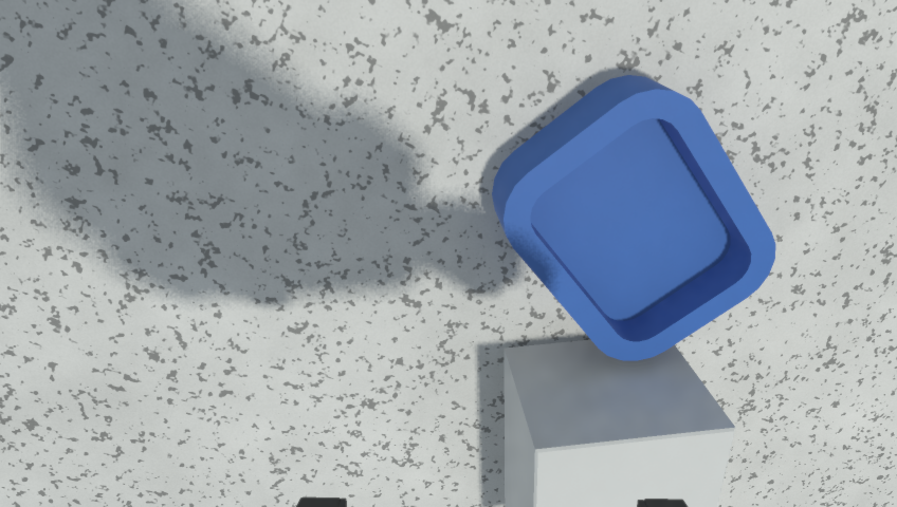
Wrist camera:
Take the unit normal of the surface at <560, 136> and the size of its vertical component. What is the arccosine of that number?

90°.

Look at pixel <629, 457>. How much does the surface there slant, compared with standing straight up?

90°.

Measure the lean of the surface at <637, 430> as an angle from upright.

0°.

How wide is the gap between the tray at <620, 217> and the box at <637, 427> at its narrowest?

4 mm.

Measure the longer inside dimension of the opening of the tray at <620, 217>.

72 mm.

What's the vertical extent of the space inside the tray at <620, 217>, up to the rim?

14 mm.

